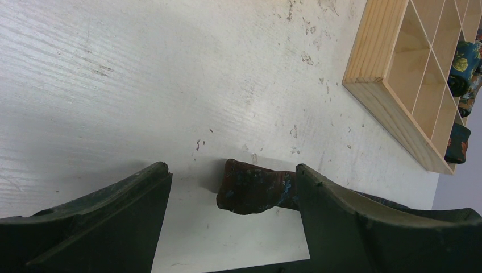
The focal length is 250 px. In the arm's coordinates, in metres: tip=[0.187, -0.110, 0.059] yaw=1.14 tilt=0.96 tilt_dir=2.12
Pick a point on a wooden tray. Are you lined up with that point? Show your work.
Wooden tray: pixel (412, 30)
Spot straight below the gripper: (189, 153)
Offset right in the picture: about 0.314 m
Offset up in the picture: about 0.140 m
Picture right, in the arm's axes = (cos(yaw), sin(yaw)) = (cos(1.14), sin(1.14)) = (0.418, 0.909)
Picture up, in the arm's axes = (-sin(yaw), cos(yaw)) = (-0.909, 0.418)
Move = offset right * picture right + offset up * picture up = 0.314 * (0.418, 0.909) + 0.140 * (-0.909, 0.418) = (0.004, 0.344) m
New position = tip + move = (0.187, -0.110) + (0.004, 0.344) = (0.191, 0.234) m
Distance to move = sqrt(0.004^2 + 0.344^2) = 0.344 m
Lined up (within 0.02 m)? 0.344 >= 0.02, so no
